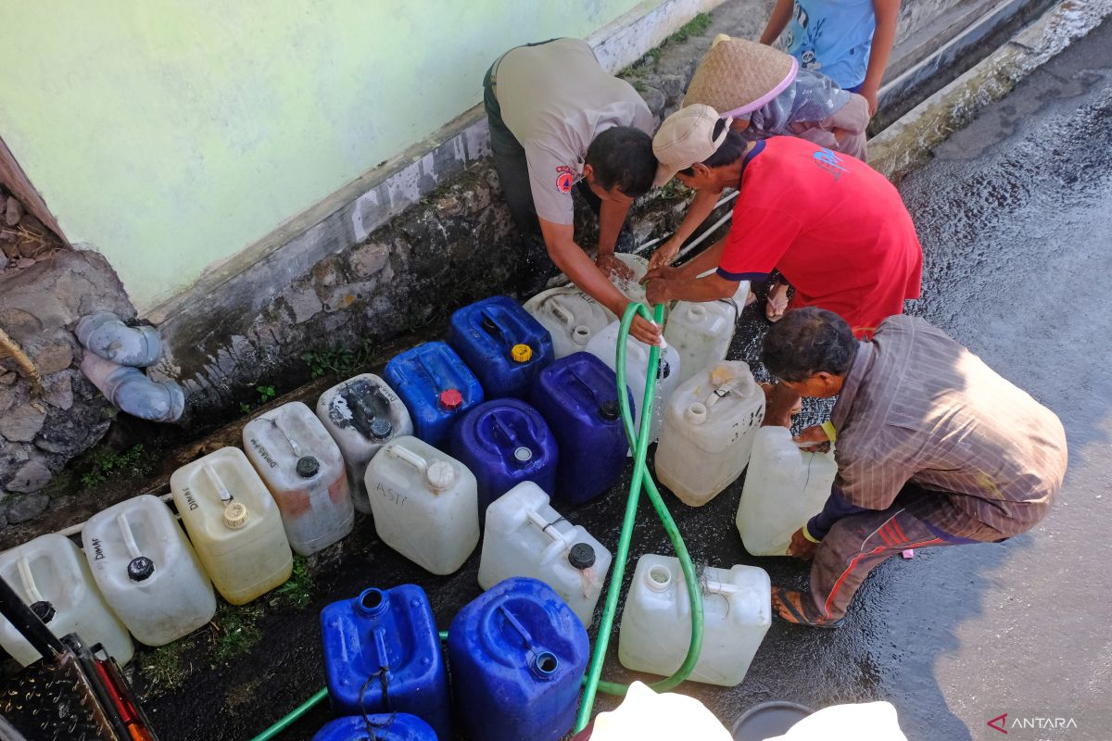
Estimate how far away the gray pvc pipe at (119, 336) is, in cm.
283.0
